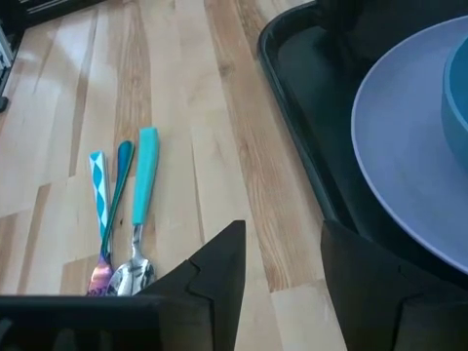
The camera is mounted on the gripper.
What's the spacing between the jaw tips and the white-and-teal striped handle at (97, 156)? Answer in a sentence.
From the fingertips, the distance to the white-and-teal striped handle at (97, 156) comes to 11.4 inches.
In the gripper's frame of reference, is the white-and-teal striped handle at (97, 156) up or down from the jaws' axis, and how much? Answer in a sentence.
The up/down move of the end effector in its own frame that lines it up with the white-and-teal striped handle at (97, 156) is 1.6 inches down.
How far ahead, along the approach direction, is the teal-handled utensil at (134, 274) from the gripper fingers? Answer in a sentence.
Along where the gripper points, the separation between its tips and the teal-handled utensil at (134, 274) is 4.6 inches.
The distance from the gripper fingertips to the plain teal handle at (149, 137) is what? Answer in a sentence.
The straight-line distance between the gripper tips and the plain teal handle at (149, 137) is 10.1 inches.
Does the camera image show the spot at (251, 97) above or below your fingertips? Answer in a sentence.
In the camera image, the spot at (251, 97) is above the fingertips.
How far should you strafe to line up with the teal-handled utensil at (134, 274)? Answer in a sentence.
The arm's lateral step to align the jaws with the teal-handled utensil at (134, 274) is 4.3 inches to the left.
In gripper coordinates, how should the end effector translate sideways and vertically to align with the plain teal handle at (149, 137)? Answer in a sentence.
Aligning the claw with the plain teal handle at (149, 137) in the end effector's frame takes 4.7 inches to the left and 0.8 inches down.
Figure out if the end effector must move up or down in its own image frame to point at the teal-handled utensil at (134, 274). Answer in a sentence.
In the camera picture, the vertical way to aim at the teal-handled utensil at (134, 274) is down.
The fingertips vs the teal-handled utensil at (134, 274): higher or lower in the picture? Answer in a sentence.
In the picture, the fingertips appear higher than the teal-handled utensil at (134, 274).
